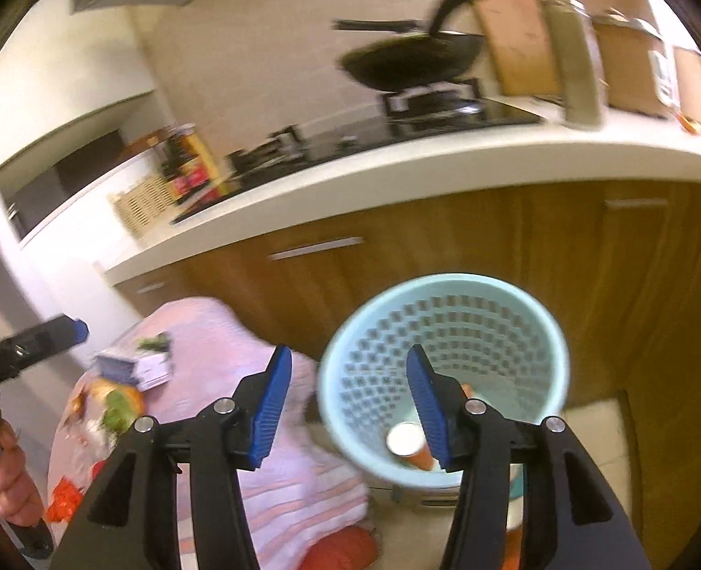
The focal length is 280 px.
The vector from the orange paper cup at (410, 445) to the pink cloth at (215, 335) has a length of 0.307 meters.
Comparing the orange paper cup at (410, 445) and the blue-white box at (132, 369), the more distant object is the orange paper cup.
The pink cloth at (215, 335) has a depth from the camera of 0.344 meters.
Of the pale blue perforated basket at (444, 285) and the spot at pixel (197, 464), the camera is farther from the pale blue perforated basket at (444, 285).
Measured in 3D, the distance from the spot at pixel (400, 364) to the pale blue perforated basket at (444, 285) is 0.148 meters.
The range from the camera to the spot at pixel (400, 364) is 0.432 meters.
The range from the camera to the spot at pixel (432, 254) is 0.381 meters.
